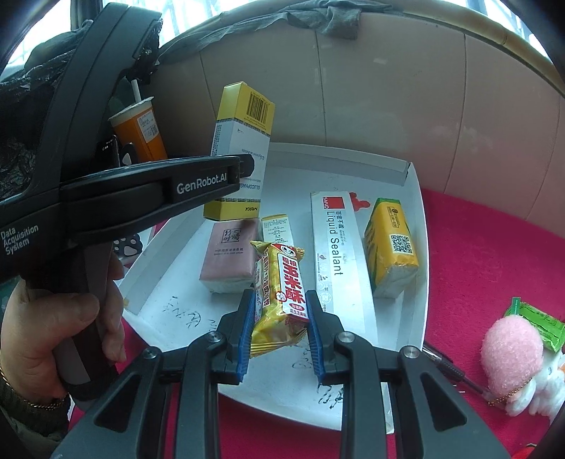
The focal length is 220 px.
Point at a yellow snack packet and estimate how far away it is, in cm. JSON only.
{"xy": [281, 316], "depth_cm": 9.4}
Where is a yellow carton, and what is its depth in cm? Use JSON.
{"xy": [244, 123], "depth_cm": 15.5}
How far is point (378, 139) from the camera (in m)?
0.258
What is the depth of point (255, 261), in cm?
18.5
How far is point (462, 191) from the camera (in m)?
0.239
